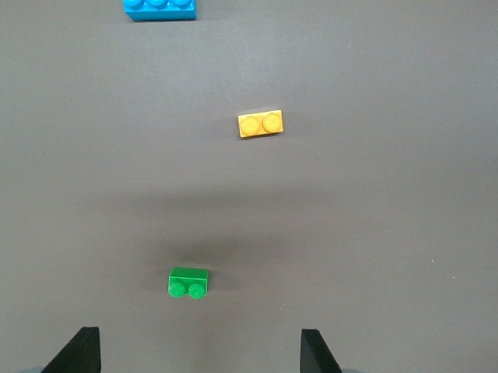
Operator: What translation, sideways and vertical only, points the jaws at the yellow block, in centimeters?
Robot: 6.9 right / 15.5 up
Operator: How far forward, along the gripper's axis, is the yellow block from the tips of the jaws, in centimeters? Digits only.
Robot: 33.7
